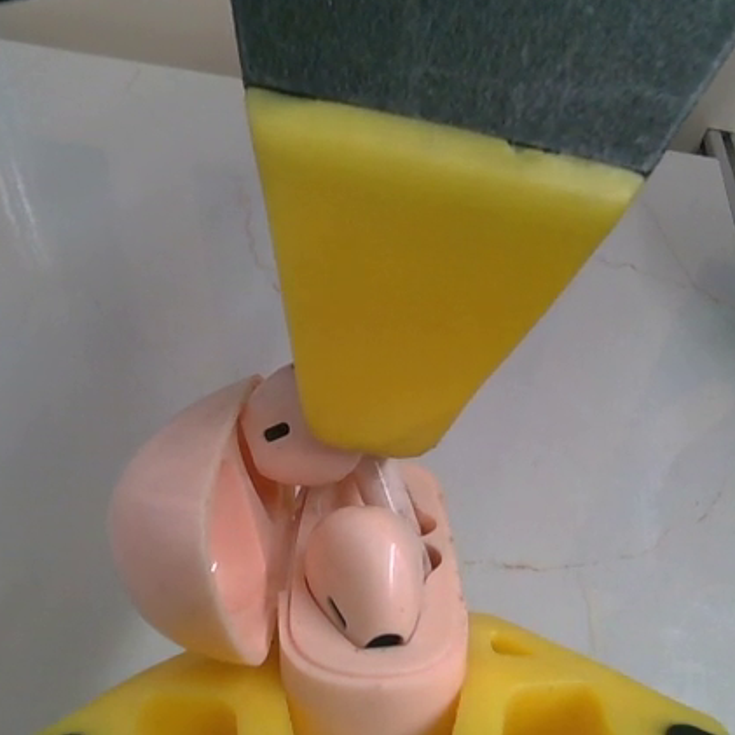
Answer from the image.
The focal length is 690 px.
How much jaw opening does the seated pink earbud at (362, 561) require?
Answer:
13 millimeters.
